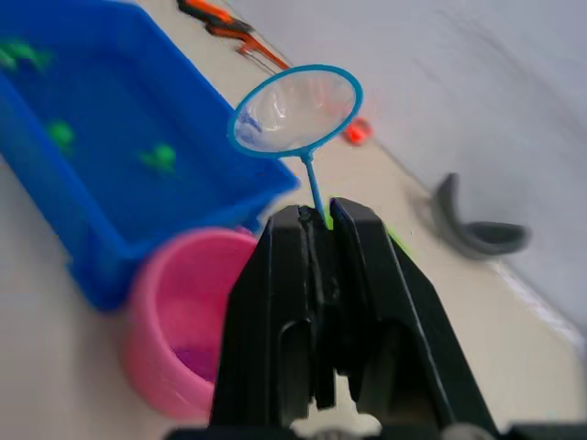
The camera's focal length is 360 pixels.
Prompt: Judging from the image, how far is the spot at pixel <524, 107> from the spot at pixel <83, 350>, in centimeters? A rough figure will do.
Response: about 70 centimeters

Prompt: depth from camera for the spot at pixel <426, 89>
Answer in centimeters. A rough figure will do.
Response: about 65 centimeters

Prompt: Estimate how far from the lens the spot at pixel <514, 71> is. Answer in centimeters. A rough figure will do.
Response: about 59 centimeters

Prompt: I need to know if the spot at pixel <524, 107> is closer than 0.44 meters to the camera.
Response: no

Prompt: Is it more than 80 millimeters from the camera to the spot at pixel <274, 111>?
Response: yes

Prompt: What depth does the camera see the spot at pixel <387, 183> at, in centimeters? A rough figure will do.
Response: about 67 centimeters

